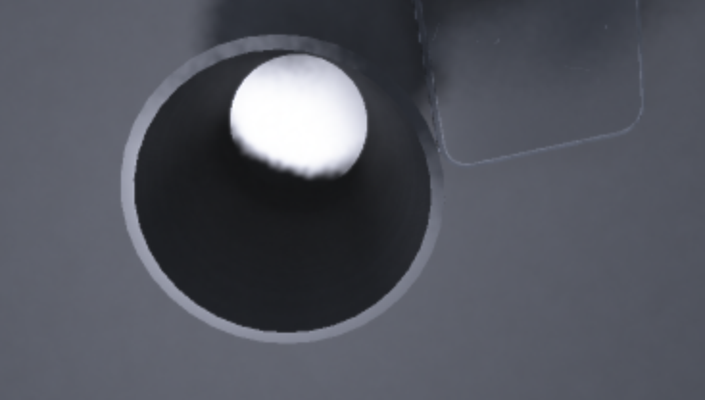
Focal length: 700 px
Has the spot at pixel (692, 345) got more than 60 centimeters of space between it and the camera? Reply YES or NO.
NO
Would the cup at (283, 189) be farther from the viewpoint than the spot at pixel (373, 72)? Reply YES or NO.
YES
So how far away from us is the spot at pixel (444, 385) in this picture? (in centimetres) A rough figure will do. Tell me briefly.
Estimated at 28 centimeters.
